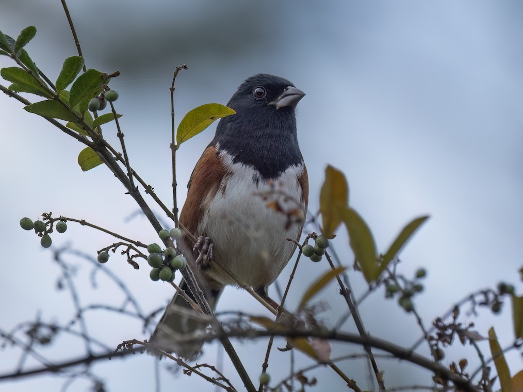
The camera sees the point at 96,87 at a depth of 0.705 m.
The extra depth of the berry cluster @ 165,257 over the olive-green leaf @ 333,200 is 0.180 m.
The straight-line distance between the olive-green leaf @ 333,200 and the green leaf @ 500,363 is 0.130 m.
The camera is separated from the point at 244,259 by 1.044 m.
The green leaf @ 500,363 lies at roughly 0.553 m from the camera.
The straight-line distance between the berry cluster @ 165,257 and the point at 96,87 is 0.125 m.
